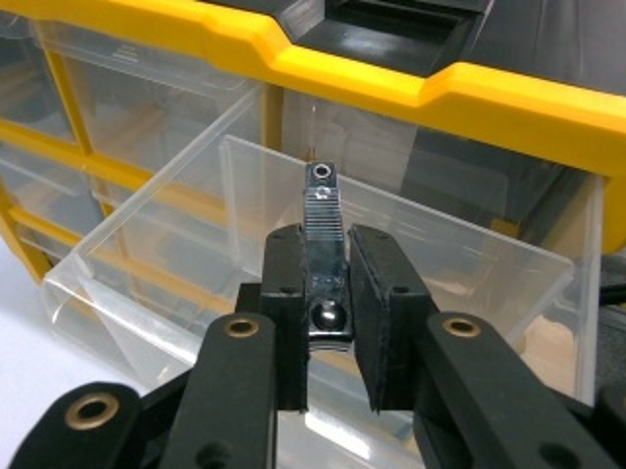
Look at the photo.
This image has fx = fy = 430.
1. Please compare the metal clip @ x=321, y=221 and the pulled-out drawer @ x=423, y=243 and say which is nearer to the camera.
The metal clip, it seems.
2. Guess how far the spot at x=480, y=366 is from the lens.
2.5 in or so.
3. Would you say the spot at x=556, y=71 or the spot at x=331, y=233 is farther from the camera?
The spot at x=556, y=71 is more distant.
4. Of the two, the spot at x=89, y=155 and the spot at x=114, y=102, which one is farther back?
The more distant is the spot at x=89, y=155.
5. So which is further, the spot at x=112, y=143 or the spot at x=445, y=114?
The more distant is the spot at x=112, y=143.
